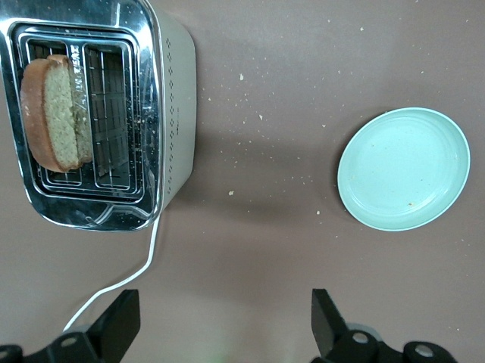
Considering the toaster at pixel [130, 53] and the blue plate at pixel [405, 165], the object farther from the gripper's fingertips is the blue plate.
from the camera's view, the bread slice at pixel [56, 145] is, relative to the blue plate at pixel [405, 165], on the left.
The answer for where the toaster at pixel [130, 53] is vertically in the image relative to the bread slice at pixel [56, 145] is up.
